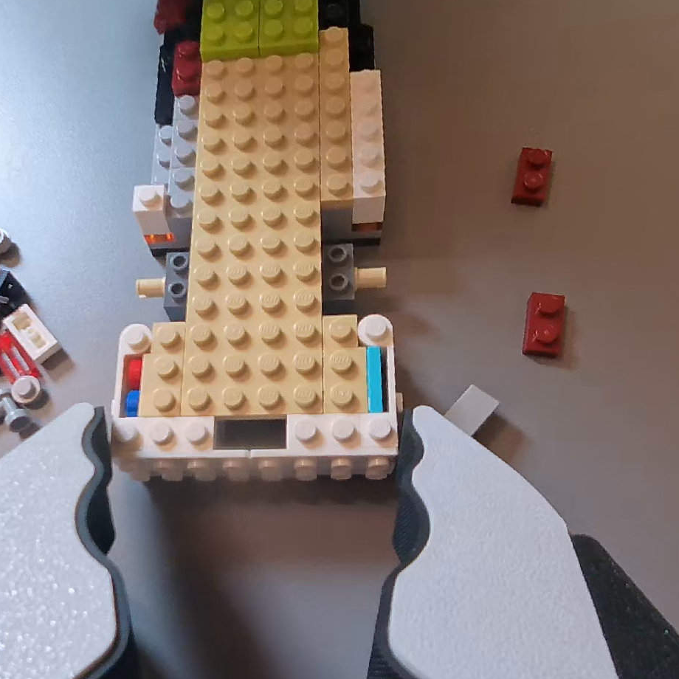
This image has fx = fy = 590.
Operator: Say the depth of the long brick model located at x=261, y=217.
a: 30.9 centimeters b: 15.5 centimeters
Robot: b
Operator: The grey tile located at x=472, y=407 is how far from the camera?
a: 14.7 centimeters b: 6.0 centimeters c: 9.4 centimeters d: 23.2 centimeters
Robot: a
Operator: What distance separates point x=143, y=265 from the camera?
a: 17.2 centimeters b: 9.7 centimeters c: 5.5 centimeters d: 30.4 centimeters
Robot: a
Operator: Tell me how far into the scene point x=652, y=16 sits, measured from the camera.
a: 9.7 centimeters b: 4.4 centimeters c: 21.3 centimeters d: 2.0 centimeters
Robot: c
